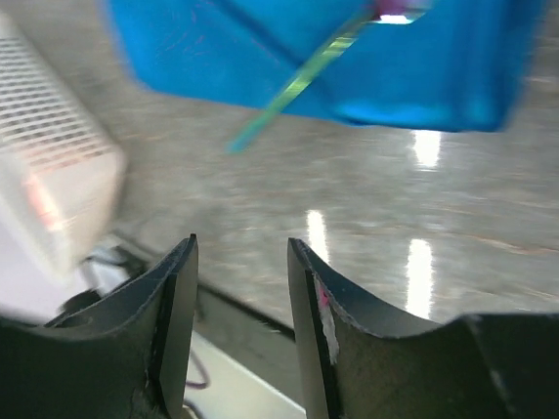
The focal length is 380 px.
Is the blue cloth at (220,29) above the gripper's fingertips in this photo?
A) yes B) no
A) yes
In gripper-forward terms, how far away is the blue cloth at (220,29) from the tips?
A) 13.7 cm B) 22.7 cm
A) 13.7 cm
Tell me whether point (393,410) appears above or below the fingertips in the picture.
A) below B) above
A) below
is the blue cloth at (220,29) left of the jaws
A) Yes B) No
A) Yes
